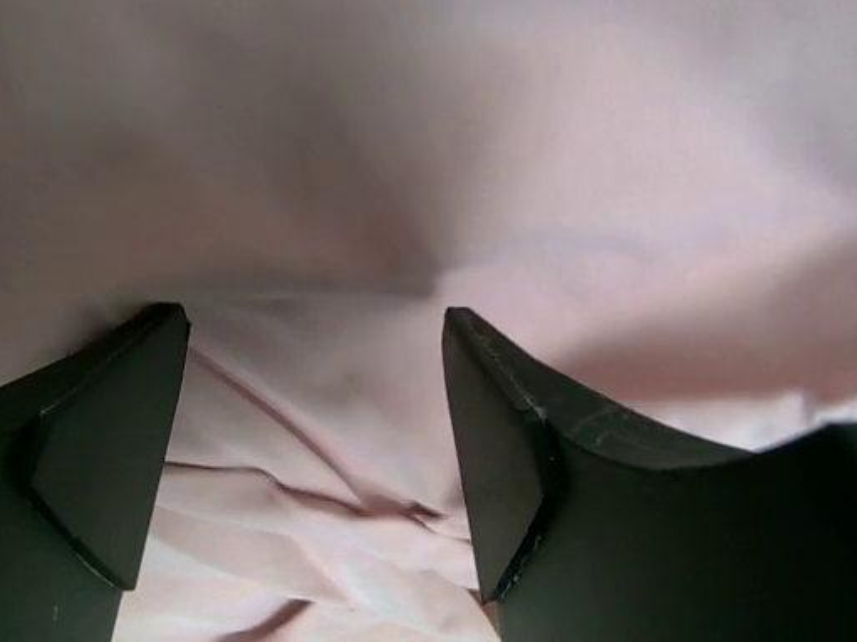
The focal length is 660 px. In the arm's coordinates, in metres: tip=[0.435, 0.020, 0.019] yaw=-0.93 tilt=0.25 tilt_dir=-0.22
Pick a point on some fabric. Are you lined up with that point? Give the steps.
Fabric: at (316, 89)
Spot straight below the gripper: (305, 295)
Error right in the picture: about 0.004 m
Error up in the picture: about 0.054 m
Picture right, in the arm's axes = (cos(yaw), sin(yaw)) = (cos(-0.93), sin(-0.93)) = (0.598, -0.802)
Picture up, in the arm's axes = (-sin(yaw), cos(yaw)) = (0.802, 0.598)
Move = error right * picture right + error up * picture up = 0.004 * (0.598, -0.802) + 0.054 * (0.802, 0.598) = (0.046, 0.029) m
Goal = tip + move = (0.435, 0.020) + (0.046, 0.029) = (0.481, 0.049) m
Length of the move = sqrt(0.046^2 + 0.029^2) = 0.054 m
Lined up (within 0.02 m)? 0.054 >= 0.02, so no
